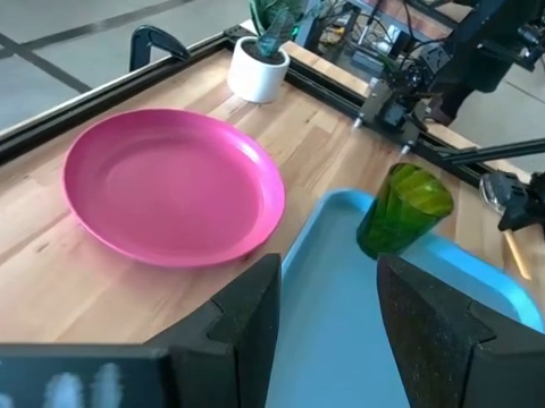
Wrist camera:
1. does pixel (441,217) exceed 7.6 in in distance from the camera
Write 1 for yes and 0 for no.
1
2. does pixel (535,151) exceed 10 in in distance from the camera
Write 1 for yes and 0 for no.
1
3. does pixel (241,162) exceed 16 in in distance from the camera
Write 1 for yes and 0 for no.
1
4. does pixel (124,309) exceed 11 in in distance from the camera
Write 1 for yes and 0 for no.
1
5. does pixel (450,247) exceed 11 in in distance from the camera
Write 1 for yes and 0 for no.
1
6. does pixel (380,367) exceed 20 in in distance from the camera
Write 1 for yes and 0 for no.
0
